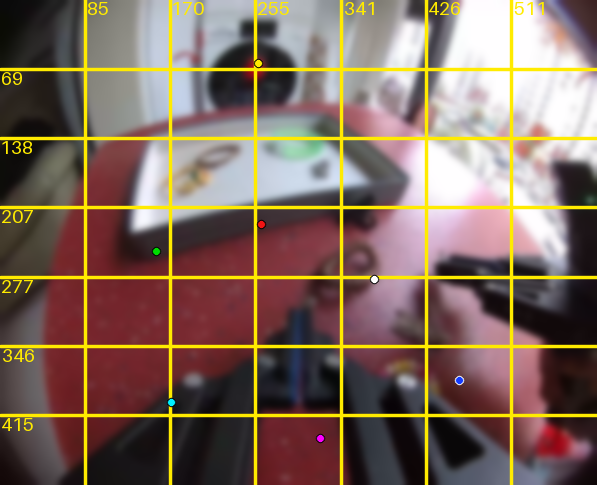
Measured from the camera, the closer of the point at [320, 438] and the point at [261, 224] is the point at [320, 438].
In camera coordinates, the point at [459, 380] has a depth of 5.4in.
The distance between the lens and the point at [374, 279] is 7.0in.
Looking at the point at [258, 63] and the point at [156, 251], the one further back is the point at [258, 63].
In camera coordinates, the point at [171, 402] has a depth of 1.9in.
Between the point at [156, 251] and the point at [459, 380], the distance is 10.9in.
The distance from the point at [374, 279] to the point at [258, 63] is 49.9in.
